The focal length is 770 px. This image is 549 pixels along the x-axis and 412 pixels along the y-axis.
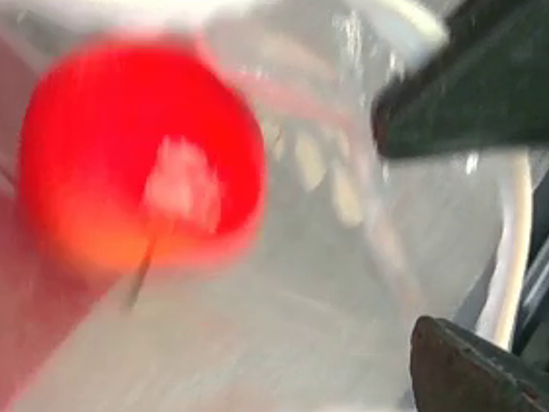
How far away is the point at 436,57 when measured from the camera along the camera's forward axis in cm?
17.9

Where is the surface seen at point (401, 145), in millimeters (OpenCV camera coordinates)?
(30, -14, 187)

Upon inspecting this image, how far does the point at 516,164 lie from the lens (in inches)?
8.25

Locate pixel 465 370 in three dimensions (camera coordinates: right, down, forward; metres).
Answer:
(0.030, 0.026, 0.122)

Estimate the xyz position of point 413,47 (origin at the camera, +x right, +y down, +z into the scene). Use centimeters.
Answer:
(3.2, -3.6, 18.1)

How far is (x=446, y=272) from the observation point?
0.501 meters

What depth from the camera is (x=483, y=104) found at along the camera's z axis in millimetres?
183

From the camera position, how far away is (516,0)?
17.0cm

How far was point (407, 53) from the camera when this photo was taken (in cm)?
18.3

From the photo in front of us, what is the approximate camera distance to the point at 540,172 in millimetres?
554

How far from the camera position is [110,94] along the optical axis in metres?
0.206

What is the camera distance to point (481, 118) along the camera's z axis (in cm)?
18.6
